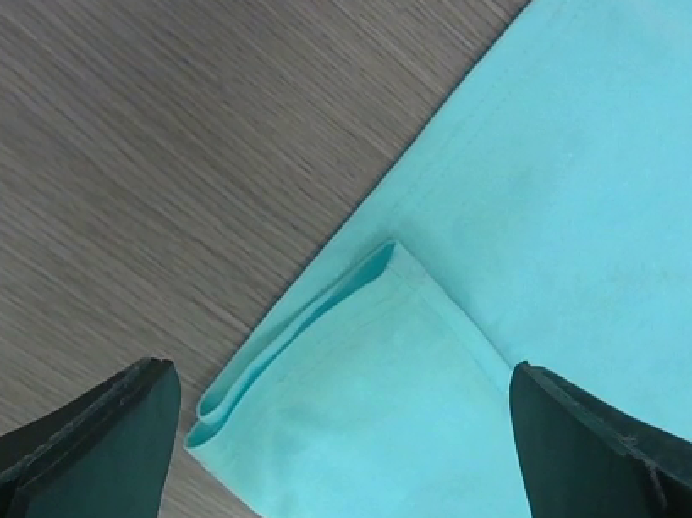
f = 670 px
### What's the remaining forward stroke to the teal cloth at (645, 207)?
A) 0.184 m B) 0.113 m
B) 0.113 m

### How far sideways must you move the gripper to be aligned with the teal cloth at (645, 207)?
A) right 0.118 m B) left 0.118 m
A) right 0.118 m

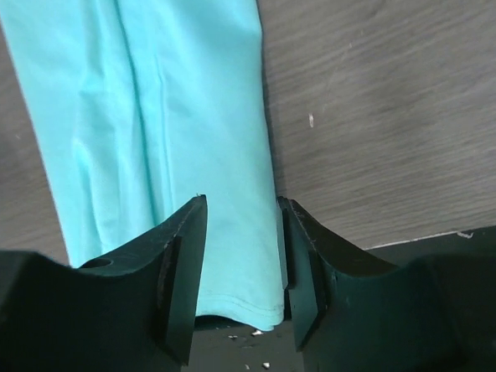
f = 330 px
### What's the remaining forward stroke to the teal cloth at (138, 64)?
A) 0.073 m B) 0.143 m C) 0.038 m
B) 0.143 m

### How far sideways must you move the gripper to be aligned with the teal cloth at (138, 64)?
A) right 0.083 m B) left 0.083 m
B) left 0.083 m

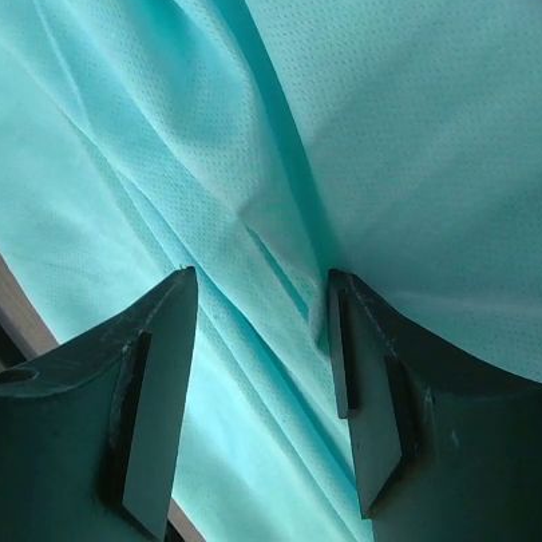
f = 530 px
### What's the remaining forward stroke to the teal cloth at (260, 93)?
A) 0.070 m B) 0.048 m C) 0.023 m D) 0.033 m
D) 0.033 m

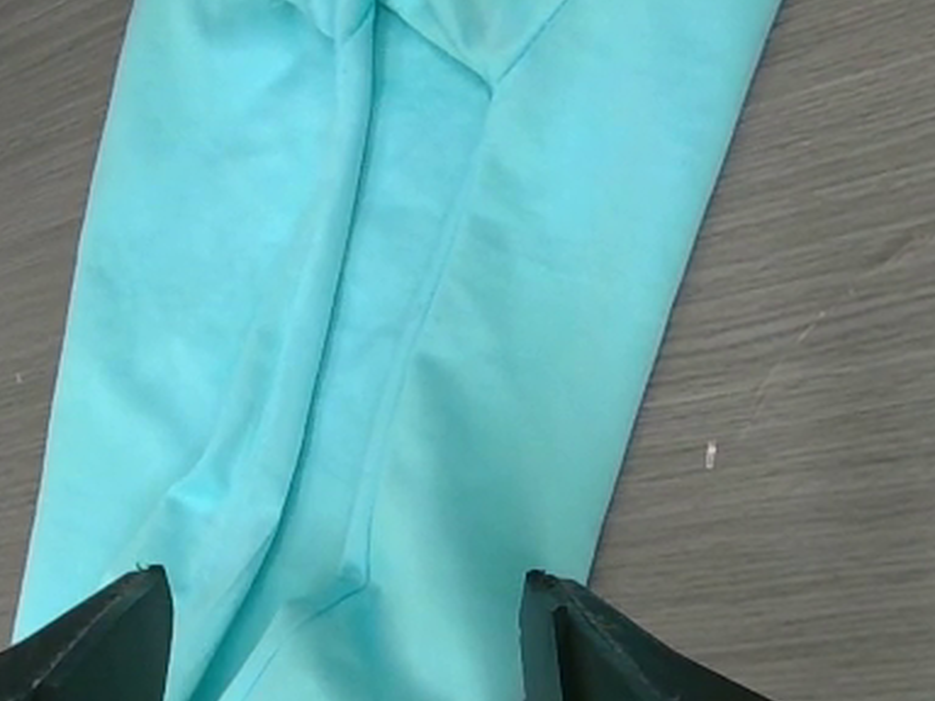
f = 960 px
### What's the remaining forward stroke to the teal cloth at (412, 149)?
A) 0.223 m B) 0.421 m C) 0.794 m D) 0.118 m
A) 0.223 m

